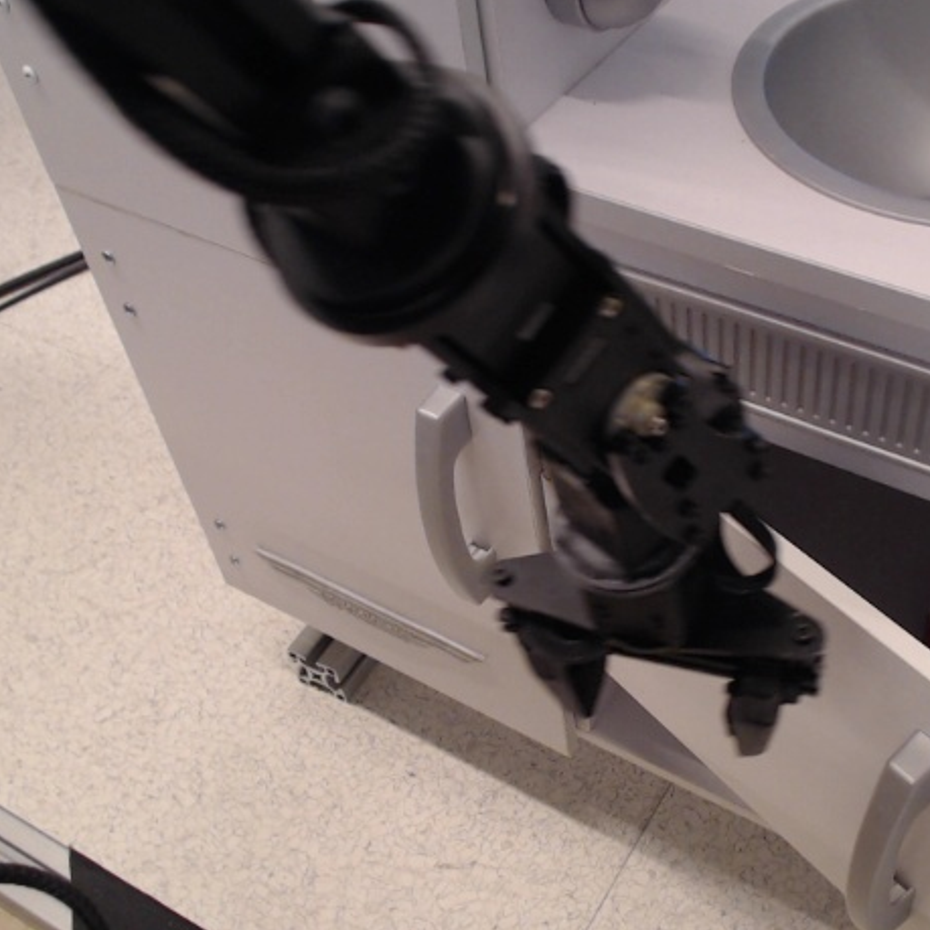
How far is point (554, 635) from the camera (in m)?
0.38
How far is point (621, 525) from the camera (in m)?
0.29
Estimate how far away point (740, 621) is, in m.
0.35
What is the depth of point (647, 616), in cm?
33.9
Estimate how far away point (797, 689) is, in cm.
36.5
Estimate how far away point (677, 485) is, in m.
0.29
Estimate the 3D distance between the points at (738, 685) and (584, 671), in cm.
6.1
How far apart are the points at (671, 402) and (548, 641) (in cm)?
13.4
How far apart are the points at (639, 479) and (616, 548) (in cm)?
3.8
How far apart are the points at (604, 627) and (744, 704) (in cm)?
4.8
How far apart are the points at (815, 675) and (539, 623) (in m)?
0.09
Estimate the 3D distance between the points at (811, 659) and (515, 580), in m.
0.09
